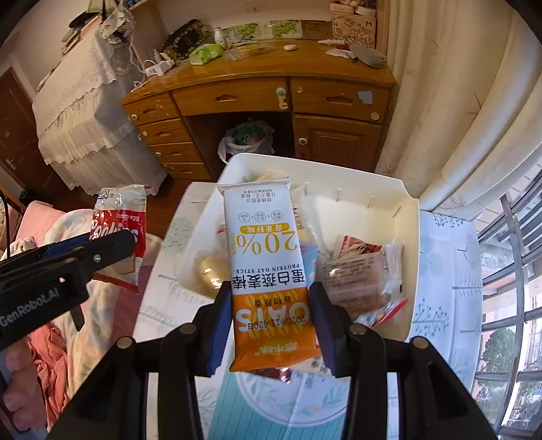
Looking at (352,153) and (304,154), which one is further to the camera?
(304,154)

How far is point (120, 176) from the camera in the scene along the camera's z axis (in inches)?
47.57

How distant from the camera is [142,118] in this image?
0.870 m

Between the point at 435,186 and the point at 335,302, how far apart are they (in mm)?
266

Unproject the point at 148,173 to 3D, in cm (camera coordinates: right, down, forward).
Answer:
(-78.3, -30.5, 122.0)

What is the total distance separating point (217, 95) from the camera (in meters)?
0.723

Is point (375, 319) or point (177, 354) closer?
point (177, 354)

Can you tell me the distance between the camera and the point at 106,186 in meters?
1.324

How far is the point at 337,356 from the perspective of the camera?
0.062 meters

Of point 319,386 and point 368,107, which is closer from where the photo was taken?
point 319,386

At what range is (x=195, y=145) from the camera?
1014 mm

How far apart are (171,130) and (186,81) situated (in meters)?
0.321

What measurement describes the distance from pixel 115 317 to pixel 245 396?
18.67 inches

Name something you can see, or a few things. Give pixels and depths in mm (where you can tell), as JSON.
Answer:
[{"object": "pale patterned cloth", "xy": [446, 280], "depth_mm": 287}, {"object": "window", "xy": [514, 269]}, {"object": "white tray", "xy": [378, 184], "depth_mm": 322}]

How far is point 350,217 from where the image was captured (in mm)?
376

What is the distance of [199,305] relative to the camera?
33.9 cm

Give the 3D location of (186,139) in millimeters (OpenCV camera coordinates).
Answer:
(-415, -404, 977)

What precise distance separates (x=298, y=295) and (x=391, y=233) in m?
0.313
